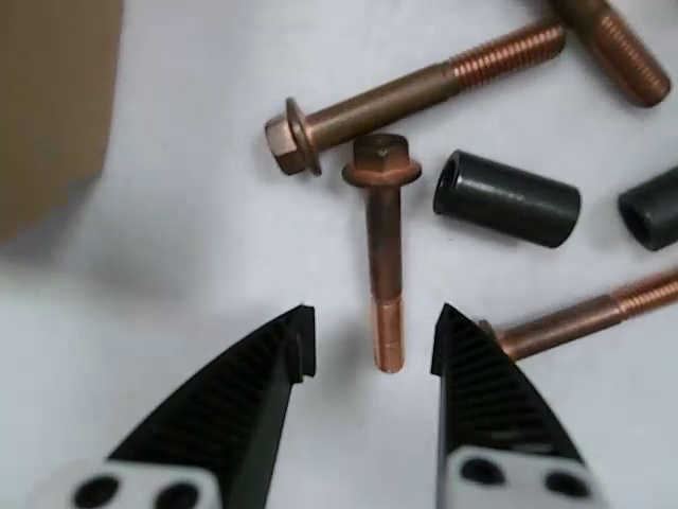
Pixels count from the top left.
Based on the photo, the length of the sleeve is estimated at 0.037 metres.
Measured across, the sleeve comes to 0.017 metres.
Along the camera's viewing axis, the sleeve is 0.121 metres out.
